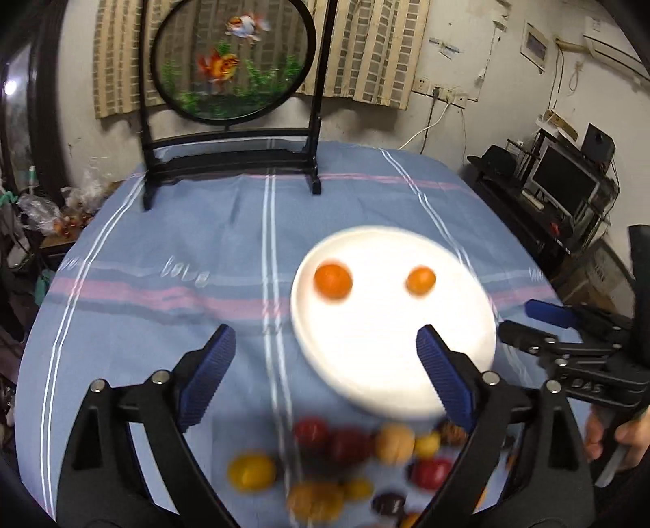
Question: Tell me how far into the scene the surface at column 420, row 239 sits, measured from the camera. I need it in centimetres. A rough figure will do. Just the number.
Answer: 35

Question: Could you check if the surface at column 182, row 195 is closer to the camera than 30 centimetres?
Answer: Nope

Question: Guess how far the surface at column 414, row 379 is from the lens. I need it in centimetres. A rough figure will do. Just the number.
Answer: 23

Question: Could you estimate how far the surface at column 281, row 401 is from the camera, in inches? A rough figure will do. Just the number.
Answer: 8

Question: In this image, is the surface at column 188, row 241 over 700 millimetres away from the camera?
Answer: Nope

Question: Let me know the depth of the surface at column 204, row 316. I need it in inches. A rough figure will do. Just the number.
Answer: 10

